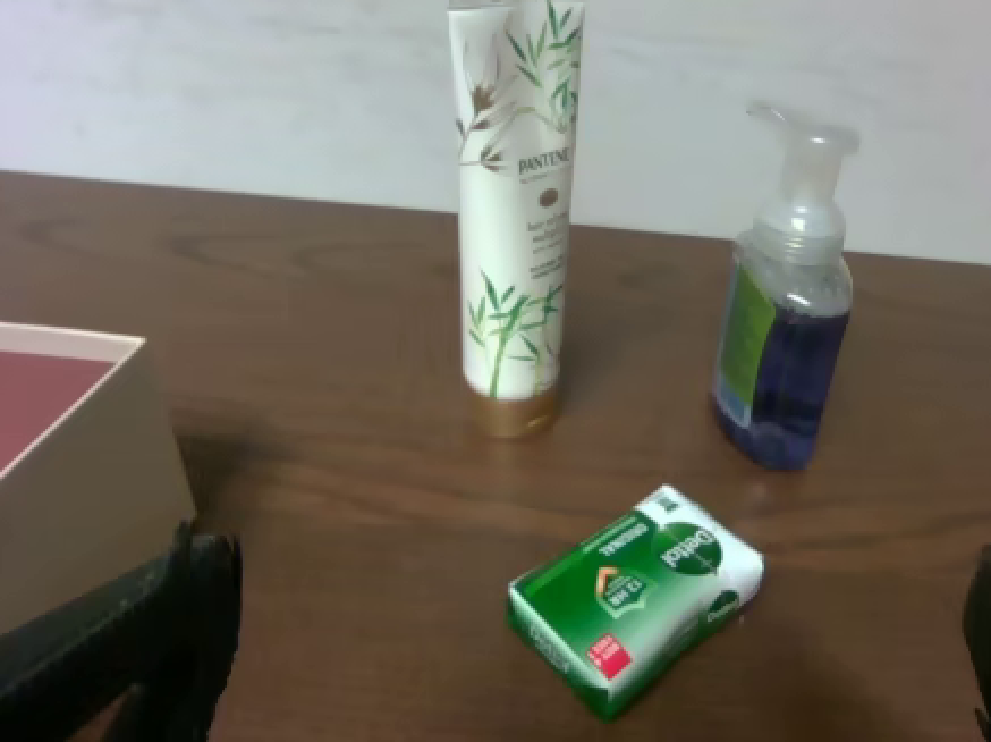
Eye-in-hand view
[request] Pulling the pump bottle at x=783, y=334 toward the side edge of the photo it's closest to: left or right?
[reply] right
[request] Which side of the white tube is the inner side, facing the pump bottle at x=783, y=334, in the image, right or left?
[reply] right
